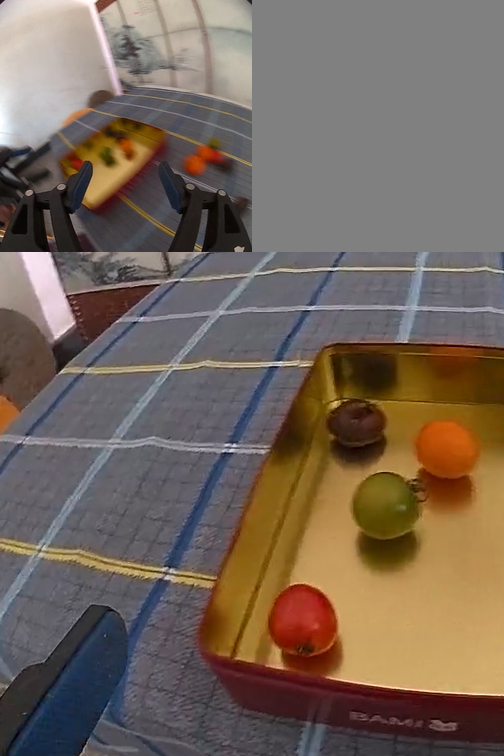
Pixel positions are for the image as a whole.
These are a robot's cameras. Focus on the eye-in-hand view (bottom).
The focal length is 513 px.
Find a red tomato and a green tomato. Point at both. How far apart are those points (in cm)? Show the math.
Red tomato: pixel (300, 620), depth: about 21.7 cm
Green tomato: pixel (385, 504), depth: about 25.9 cm
Gap in the image plane: about 6.3 cm
Depth gap = 25.9 - 21.7 = 4.2 cm
Total distance = sqrt(gap in the image plane^2 + depth gap^2) = sqrt(6.3^2 + 4.2^2) = 7.6 cm
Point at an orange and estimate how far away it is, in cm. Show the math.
Position in the image: (445, 449)
Edges: (415, 449), (478, 449)
Apparent span = 478 - 415 = 63 px
Real span: about 3.7 cm
Depth = focal length * real span / apparent span = 513 * 3.7 / 63 = 30.1 cm
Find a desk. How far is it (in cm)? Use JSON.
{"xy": [161, 433], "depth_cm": 37.5}
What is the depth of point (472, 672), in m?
0.216
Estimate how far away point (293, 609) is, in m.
0.219
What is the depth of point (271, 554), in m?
0.280
